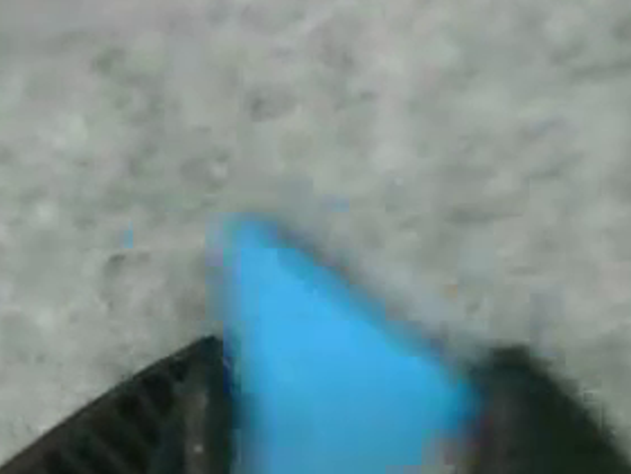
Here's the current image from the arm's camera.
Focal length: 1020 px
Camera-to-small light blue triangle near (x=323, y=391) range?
I'd say 11.6 cm.

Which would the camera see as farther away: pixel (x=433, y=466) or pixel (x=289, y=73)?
Pixel (x=433, y=466) is farther.

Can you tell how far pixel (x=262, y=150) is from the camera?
About 10.8 cm.

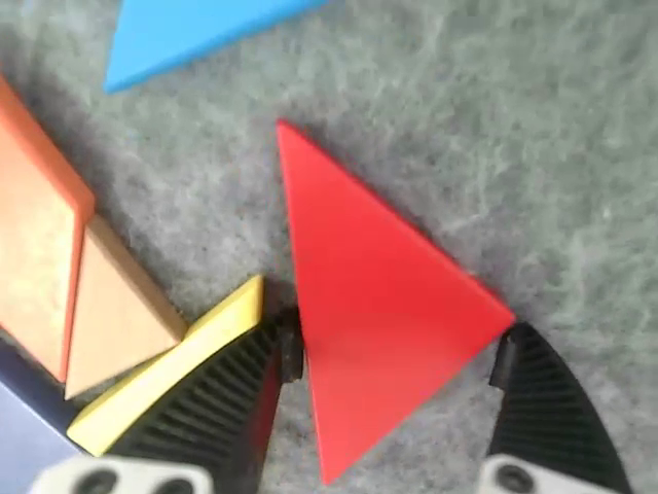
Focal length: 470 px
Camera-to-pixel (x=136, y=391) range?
I'd say 11.8 cm.

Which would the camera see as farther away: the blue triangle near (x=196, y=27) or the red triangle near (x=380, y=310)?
The red triangle is farther.

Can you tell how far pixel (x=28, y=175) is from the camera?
About 9.3 cm.

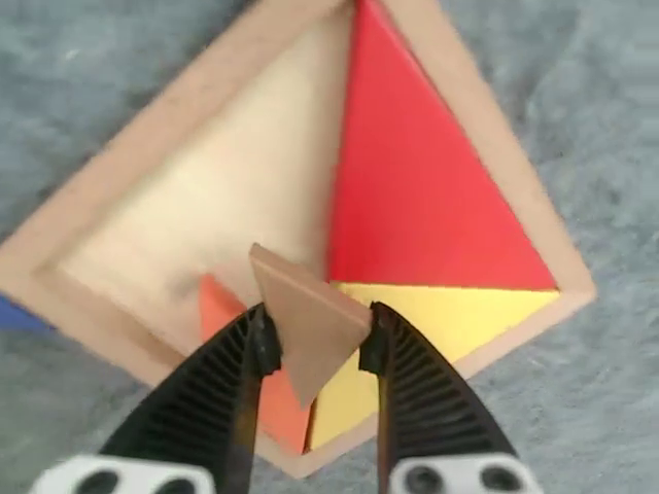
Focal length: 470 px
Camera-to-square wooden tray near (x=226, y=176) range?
I'd say 12.0 cm.

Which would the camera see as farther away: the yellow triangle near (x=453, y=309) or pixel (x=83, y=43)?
The yellow triangle near (x=453, y=309) is farther.

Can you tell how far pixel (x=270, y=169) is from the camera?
About 12.1 cm.

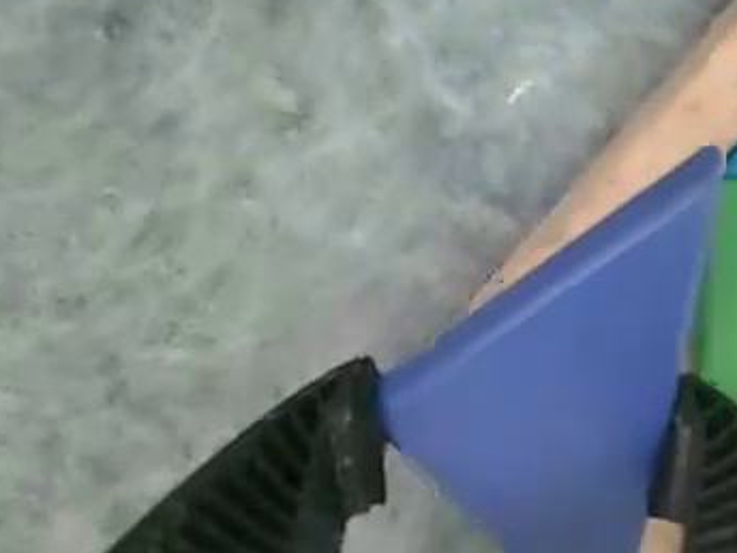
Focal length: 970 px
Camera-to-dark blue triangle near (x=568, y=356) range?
I'd say 11.3 cm.

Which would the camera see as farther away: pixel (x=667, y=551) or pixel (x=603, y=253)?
Pixel (x=667, y=551) is farther.

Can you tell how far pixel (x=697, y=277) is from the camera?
About 10.9 cm.

